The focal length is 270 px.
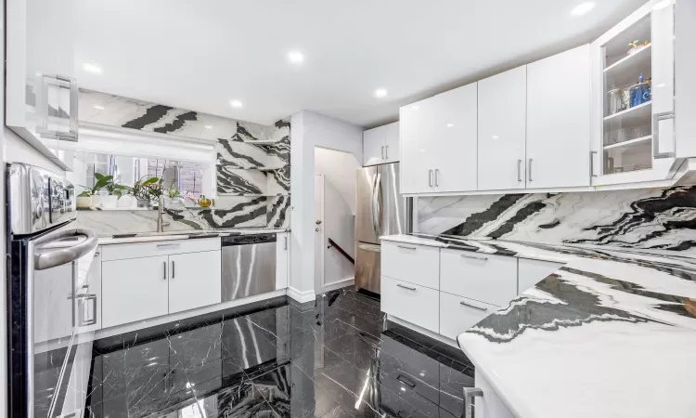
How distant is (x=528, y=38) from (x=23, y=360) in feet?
8.99

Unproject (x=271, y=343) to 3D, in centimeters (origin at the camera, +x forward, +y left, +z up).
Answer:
(229, 65, -114)

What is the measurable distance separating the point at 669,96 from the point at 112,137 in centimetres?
443

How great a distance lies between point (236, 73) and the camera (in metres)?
2.39

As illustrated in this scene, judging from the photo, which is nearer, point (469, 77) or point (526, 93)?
point (526, 93)

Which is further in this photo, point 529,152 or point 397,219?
point 397,219

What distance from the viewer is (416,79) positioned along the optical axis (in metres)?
2.50

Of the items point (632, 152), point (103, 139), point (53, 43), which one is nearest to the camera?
point (53, 43)

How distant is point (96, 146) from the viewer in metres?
2.86

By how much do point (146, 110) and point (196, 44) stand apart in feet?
5.20

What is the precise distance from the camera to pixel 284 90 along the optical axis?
2723mm

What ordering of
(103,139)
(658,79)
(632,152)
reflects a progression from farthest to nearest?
(103,139) > (632,152) > (658,79)

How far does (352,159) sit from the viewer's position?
4.13 m

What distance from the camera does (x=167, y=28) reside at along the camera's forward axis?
1.77 m

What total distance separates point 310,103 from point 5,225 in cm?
290

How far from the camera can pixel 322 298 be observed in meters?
3.43

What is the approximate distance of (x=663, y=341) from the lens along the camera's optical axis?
0.57 metres

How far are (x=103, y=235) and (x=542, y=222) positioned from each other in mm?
4146

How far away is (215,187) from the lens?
3.55 m

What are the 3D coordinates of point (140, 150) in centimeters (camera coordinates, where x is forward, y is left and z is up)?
(311, 240, 67)

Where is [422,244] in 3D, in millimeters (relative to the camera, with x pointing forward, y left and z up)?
(2354, -655, -313)

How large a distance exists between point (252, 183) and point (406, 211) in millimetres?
2208

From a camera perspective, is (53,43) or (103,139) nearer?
(53,43)
